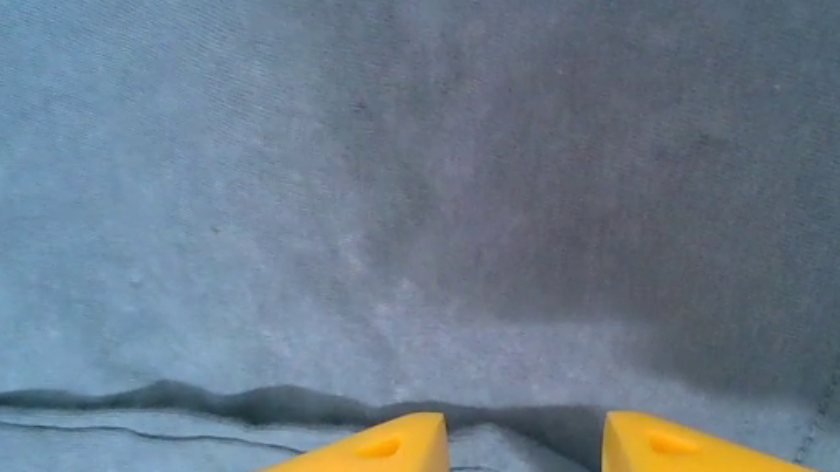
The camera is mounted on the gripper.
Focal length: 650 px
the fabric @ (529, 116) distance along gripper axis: 27 mm
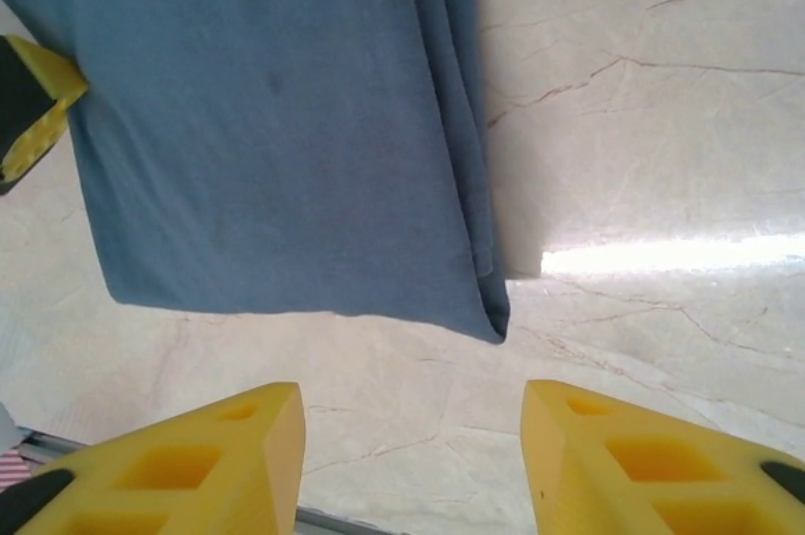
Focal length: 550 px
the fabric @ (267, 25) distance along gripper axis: 151 mm
